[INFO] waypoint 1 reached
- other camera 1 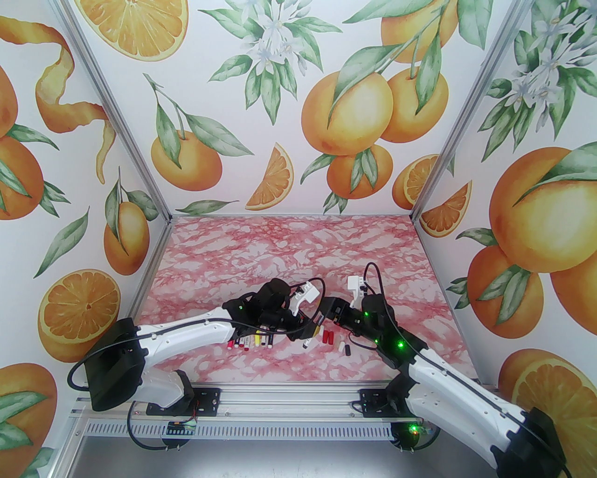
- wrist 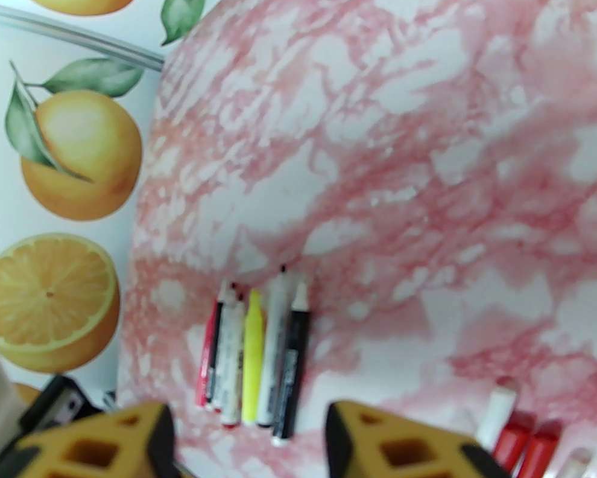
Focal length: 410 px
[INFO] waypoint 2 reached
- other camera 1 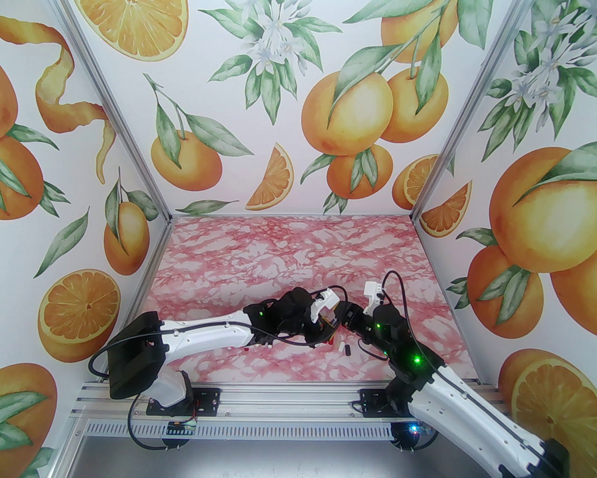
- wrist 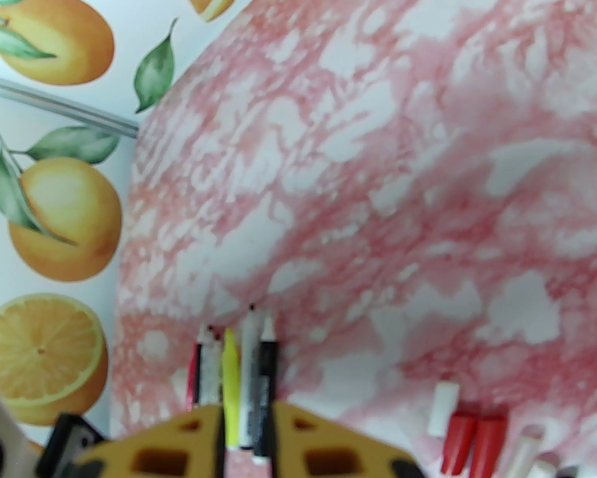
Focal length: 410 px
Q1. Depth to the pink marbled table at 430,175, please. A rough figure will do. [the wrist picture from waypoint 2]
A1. Approximately 26 centimeters.

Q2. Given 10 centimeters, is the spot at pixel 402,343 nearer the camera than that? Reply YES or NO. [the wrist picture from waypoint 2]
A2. NO.

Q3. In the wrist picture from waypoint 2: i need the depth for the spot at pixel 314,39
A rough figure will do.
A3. Approximately 39 centimeters.

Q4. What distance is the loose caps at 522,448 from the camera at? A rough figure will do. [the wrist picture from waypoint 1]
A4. Approximately 15 centimeters.

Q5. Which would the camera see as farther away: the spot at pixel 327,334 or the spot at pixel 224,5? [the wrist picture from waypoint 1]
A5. The spot at pixel 224,5.

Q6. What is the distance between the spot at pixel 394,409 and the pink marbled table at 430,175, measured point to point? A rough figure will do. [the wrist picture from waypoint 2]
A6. Approximately 16 centimeters.

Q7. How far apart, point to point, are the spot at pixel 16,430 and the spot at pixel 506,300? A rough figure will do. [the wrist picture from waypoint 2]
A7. Approximately 23 centimeters.

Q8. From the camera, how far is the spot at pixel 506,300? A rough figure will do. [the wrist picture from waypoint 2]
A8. Approximately 20 centimeters.

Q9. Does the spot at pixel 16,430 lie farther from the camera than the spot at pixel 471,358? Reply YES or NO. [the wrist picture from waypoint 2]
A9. NO.

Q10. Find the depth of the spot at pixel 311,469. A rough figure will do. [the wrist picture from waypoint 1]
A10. Approximately 27 centimeters.

